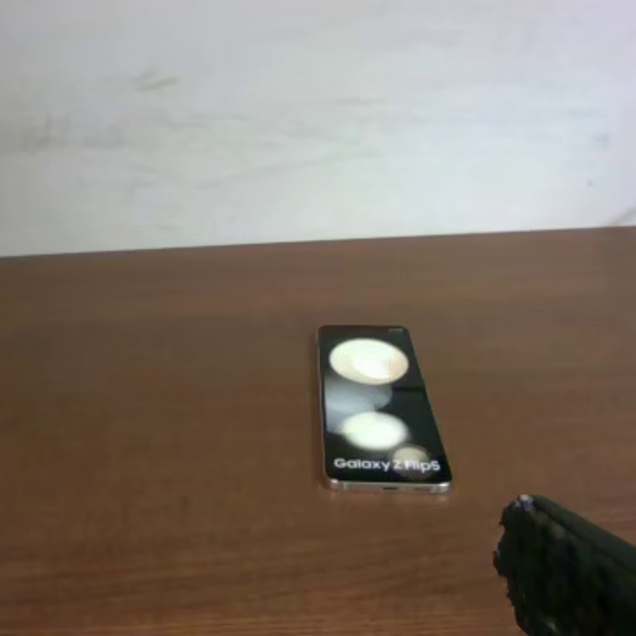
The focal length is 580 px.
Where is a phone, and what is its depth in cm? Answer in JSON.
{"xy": [382, 444], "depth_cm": 34.4}
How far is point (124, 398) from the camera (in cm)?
40.1
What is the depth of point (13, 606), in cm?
26.6
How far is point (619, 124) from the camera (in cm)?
57.9
